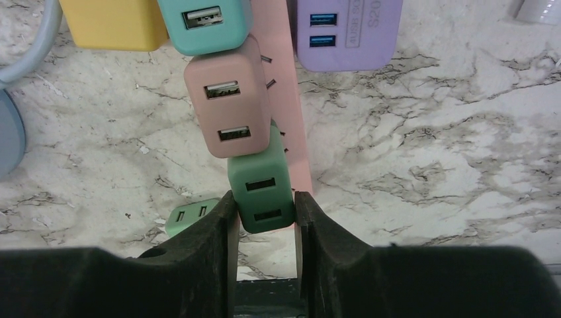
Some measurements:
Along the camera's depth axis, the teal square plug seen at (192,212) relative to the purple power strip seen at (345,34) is farther.
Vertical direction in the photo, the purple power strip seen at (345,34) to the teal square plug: down.
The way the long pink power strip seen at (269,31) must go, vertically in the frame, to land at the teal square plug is down.
